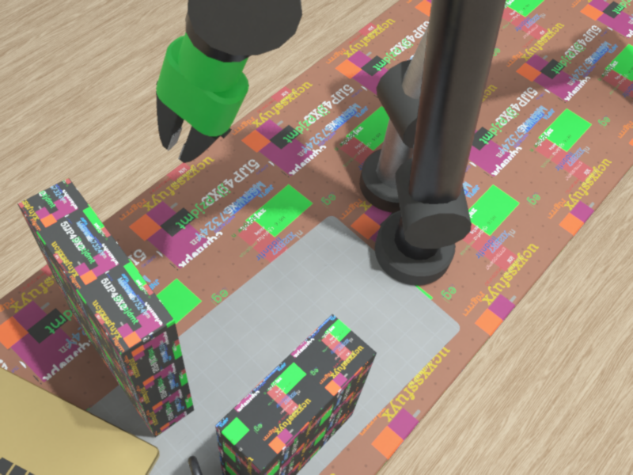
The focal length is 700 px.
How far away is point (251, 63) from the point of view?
2.09 metres

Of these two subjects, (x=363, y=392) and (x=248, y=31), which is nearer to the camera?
(x=248, y=31)

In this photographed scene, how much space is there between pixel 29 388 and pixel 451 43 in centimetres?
63.3

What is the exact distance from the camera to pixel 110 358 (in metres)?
0.76

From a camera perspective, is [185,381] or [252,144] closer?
[185,381]

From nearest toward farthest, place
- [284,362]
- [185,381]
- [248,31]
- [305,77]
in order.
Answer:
[248,31]
[284,362]
[185,381]
[305,77]

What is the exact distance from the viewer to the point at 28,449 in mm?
814

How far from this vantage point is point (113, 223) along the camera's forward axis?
1.00 meters

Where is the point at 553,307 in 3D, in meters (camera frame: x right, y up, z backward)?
(0.588, -0.174, -1.735)

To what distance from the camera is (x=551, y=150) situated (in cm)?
113.7

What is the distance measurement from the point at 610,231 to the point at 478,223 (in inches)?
38.81

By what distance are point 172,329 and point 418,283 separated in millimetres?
424

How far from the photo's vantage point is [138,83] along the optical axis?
201.3cm

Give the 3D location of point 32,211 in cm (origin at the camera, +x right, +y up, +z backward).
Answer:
(-28.0, 2.5, -69.0)

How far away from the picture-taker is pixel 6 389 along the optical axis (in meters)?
0.85

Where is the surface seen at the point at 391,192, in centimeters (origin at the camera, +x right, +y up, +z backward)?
(10.9, 6.5, -102.3)

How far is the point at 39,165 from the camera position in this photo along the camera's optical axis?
183.5 cm

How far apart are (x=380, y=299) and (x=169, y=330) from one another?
1.274 ft

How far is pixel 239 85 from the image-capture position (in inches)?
25.57

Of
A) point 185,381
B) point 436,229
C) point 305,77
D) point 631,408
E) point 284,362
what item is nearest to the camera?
point 284,362

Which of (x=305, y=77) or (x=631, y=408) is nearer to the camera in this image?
(x=305, y=77)

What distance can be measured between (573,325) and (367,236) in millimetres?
913

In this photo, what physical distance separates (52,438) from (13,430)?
0.05 metres
